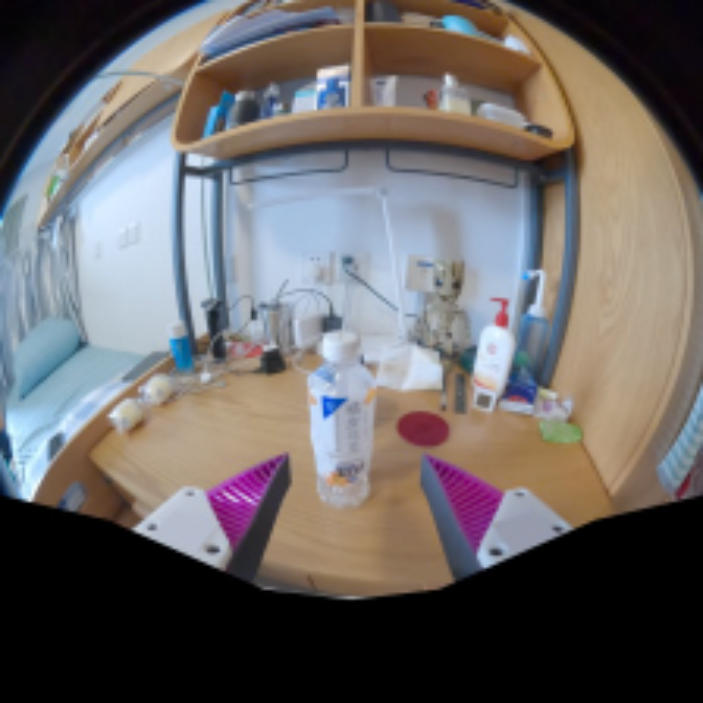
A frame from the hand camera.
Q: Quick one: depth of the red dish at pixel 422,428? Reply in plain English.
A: The estimated depth of the red dish at pixel 422,428 from the camera is 42.3 cm.
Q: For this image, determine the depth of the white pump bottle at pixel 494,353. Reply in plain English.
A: From where the picture was taken, the white pump bottle at pixel 494,353 is about 45.4 cm away.
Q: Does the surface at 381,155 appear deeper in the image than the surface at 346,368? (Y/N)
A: Y
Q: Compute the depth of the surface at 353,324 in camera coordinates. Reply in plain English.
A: The depth of the surface at 353,324 is 73.3 cm.
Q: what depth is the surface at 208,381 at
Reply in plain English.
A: From where the picture was taken, the surface at 208,381 is about 53.3 cm away.
